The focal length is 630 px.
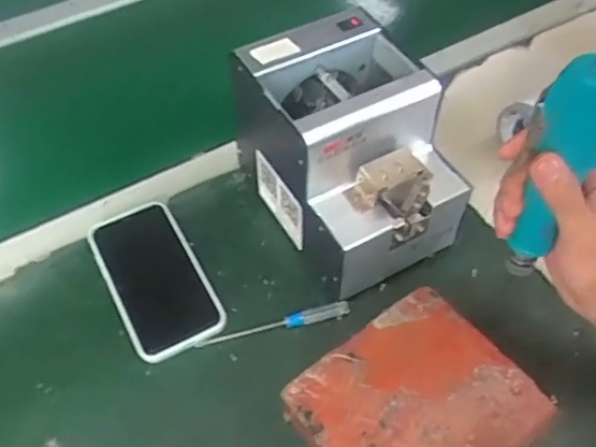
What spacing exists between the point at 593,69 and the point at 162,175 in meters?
0.406

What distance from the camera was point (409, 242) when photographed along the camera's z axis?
1.692ft

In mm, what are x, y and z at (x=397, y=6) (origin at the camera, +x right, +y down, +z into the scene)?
(225, -488, 1420)

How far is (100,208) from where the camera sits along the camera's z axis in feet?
1.930

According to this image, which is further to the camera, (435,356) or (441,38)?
(441,38)

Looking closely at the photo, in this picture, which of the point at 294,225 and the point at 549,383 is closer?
the point at 549,383

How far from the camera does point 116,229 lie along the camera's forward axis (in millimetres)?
560

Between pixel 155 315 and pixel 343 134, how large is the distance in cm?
21.4

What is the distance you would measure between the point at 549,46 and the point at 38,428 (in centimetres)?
67.3

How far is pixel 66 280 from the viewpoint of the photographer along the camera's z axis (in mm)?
543

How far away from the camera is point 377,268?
52.9 cm

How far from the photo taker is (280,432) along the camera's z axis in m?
0.472

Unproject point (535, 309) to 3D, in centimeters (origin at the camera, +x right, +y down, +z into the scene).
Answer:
(20.0, 7.3, 53.4)

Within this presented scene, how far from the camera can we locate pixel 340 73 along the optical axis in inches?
21.39

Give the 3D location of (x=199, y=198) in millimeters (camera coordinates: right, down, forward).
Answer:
(-93, -24, 596)

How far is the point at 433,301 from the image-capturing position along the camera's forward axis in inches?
19.26

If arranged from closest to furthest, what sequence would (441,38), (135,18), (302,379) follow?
(302,379) < (135,18) < (441,38)

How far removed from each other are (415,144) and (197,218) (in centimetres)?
20.7

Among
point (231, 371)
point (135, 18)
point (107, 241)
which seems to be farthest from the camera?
point (135, 18)

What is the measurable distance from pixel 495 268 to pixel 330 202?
17.2 cm

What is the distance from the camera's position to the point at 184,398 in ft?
1.595

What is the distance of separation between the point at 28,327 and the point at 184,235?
148 millimetres

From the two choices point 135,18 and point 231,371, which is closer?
point 231,371
